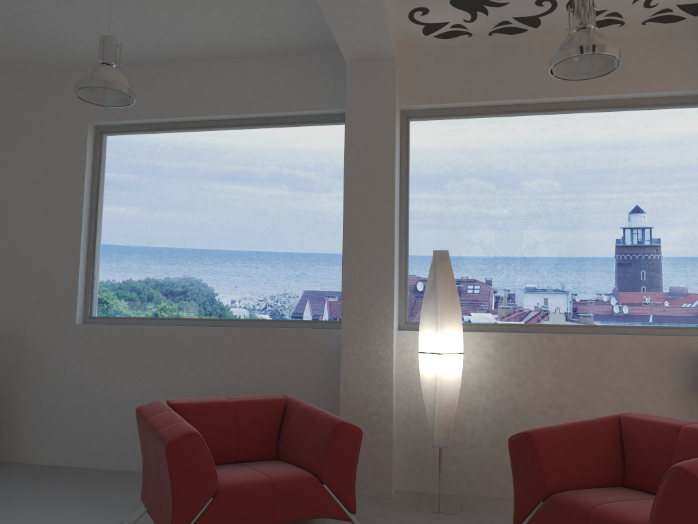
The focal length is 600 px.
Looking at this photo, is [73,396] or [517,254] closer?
[517,254]

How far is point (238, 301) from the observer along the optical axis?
201 inches

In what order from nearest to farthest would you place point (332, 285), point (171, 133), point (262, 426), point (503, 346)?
point (262, 426), point (503, 346), point (332, 285), point (171, 133)

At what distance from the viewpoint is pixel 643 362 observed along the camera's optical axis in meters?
4.33

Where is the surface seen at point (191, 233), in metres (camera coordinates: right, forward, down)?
(-1.37, 5.26, -0.25)

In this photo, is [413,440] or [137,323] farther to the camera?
[137,323]

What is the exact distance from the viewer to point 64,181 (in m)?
5.42

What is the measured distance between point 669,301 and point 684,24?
206 centimetres

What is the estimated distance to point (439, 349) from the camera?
4.14 metres

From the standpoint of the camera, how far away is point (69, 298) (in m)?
5.29

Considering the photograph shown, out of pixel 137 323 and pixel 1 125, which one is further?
pixel 1 125

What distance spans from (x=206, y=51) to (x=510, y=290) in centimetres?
318

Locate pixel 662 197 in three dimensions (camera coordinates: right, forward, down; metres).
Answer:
(2.36, 4.54, -0.48)

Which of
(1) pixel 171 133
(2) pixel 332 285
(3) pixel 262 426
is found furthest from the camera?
(1) pixel 171 133

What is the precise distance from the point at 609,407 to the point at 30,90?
5630 mm

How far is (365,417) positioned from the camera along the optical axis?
14.7 ft

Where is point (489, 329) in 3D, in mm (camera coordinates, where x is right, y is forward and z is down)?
(1081, 4664, 523)

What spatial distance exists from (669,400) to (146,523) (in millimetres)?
3613

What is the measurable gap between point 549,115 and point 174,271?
337 cm

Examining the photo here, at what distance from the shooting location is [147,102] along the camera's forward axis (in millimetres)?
5334

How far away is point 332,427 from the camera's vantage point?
11.6ft

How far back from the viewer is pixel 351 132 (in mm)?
4729

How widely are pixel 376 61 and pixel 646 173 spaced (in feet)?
7.34
